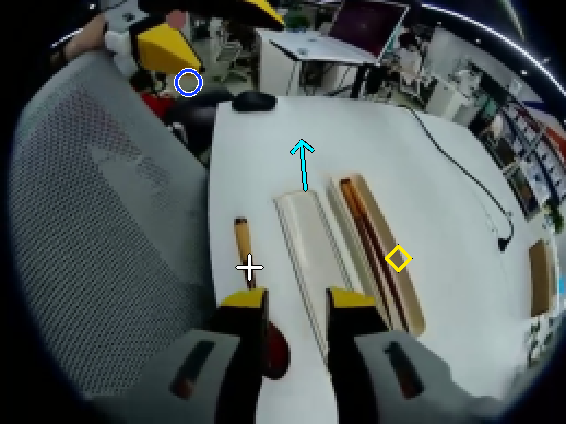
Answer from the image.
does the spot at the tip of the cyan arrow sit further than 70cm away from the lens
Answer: No
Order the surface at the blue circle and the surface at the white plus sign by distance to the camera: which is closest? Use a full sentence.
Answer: Between the surface at the blue circle and the surface at the white plus sign, the one closer to the camera is the surface at the white plus sign.
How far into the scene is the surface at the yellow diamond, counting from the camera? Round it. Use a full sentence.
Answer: The camera depth at the surface at the yellow diamond is 19cm.
